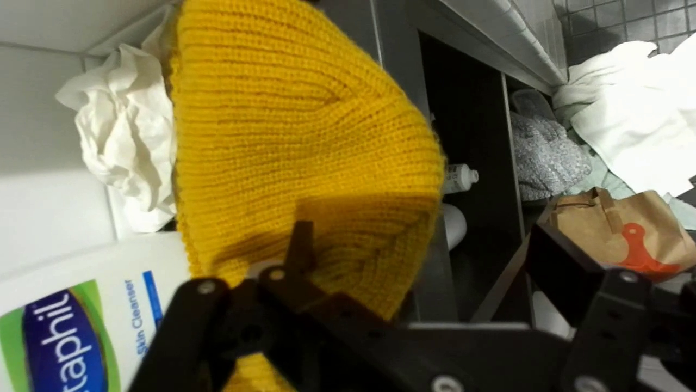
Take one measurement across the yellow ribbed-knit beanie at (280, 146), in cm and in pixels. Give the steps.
True span ~ 12.3 cm
Edge pixels: (176, 124), (441, 180)
Span in pixels = sqrt((441 - 176)**2 + (180 - 124)**2) = 271 px
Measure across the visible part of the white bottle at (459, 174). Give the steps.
True span ~ 3.0 cm
Edge pixels: (458, 164), (461, 191)
Span in pixels = sqrt((461 - 458)**2 + (191 - 164)**2) = 27 px
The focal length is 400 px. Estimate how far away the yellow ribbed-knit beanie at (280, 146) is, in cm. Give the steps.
Depth = focal length * true span / span in pixels = 400 * 12.3 / 271 = 18.2 cm
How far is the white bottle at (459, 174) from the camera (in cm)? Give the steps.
Depth = focal length * true span / span in pixels = 400 * 3.0 / 27 = 44.4 cm
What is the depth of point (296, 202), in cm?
17.4
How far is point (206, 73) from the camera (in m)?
0.165
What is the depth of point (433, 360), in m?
0.074
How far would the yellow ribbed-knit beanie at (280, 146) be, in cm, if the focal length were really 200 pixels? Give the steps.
Depth = focal length * true span / span in pixels = 200 * 12.3 / 271 = 9.1 cm
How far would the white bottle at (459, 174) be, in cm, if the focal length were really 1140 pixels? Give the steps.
Depth = focal length * true span / span in pixels = 1140 * 3.0 / 27 = 126.7 cm
